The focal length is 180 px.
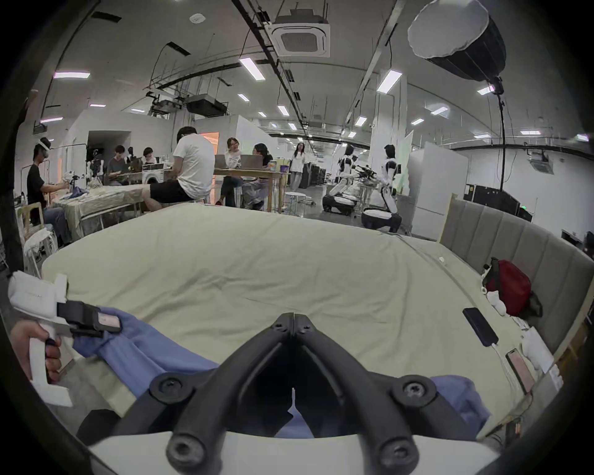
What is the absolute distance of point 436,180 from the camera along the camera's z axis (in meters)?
2.349

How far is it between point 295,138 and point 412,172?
21.155 feet

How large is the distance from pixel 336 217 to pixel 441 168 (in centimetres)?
228.6

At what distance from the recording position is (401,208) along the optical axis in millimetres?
3286

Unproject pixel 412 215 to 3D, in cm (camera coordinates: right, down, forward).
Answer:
(209.4, -39.8, 272.8)

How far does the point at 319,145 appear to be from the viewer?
7.641 metres

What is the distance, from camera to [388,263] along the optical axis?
0.635m

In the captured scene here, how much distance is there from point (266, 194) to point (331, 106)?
695.7 centimetres

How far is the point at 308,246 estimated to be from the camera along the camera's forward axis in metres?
0.695

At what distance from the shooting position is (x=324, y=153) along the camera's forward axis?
25.191ft

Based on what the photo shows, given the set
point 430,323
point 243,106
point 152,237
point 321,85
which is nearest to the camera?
point 430,323

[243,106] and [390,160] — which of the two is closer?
[390,160]

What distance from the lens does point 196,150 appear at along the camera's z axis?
52.33 inches

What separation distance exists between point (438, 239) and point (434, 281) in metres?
0.758

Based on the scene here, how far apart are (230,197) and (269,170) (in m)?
0.883

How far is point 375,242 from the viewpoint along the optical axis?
858mm

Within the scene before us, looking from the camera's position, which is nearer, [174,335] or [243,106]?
[174,335]

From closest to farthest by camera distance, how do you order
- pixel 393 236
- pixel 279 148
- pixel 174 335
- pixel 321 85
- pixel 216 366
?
pixel 216 366
pixel 174 335
pixel 393 236
pixel 321 85
pixel 279 148

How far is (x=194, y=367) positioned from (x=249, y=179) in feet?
9.542

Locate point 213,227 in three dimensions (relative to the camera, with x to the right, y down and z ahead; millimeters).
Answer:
(-392, -47, 769)

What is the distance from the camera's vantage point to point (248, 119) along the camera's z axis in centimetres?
694.6

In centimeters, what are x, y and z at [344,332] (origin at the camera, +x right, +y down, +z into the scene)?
(9.4, 18.8, 31.0)

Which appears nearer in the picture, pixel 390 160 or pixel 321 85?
pixel 390 160
